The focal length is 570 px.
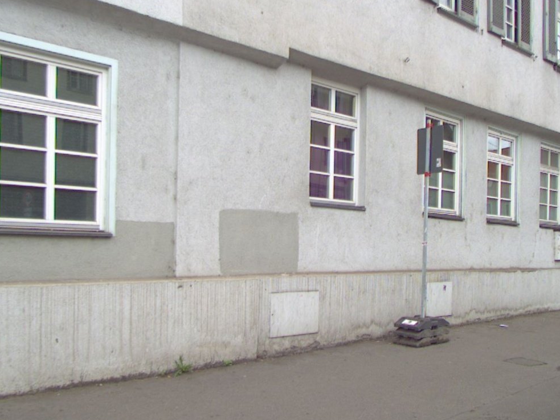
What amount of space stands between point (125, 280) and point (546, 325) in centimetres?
749

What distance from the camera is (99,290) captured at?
17.3ft

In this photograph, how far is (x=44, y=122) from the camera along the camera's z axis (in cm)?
528

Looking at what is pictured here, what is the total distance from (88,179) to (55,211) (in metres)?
0.46

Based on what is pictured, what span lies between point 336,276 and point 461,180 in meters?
3.64

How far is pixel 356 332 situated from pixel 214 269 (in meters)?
2.44

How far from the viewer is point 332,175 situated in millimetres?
7821

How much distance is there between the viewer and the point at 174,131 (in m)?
6.09

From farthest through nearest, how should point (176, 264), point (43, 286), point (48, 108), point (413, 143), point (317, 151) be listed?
1. point (413, 143)
2. point (317, 151)
3. point (176, 264)
4. point (48, 108)
5. point (43, 286)

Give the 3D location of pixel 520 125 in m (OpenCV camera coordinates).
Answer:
(4.62, -1.55, 11.12)

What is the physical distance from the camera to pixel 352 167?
27.1ft

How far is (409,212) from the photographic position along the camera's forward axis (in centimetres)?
874

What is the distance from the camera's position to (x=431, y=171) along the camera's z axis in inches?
315

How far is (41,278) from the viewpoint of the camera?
509 cm

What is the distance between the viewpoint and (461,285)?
9.45m

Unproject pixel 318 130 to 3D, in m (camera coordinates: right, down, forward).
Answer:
(0.53, -1.06, 7.97)

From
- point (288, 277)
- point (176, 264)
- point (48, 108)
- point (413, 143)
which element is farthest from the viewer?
point (413, 143)

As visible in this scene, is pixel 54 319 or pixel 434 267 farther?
pixel 434 267

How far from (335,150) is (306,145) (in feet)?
2.41

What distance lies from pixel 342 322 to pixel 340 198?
1.66 m

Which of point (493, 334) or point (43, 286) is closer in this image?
point (43, 286)

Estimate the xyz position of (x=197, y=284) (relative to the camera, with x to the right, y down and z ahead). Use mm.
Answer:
(-887, 770, 5998)
